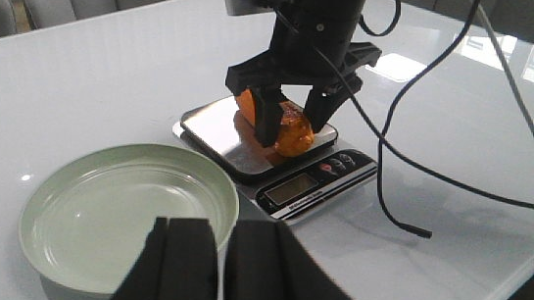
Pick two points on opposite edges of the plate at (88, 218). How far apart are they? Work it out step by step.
Real span: about 19.4 cm
Edge pixels: (26, 255), (223, 171)
Span in the image = sqrt((223 - 26)^2 + (255 - 171)^2) = 214 px
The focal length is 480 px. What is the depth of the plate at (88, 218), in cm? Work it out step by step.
Distance = focal length * real span / span in the image = 480 * 19.4 / 214 = 43.5 cm
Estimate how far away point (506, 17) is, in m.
1.038
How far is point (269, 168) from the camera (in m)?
0.476
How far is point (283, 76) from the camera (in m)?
0.424
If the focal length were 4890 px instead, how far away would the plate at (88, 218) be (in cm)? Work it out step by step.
Distance = focal length * real span / span in the image = 4890 * 19.4 / 214 = 443.3 cm
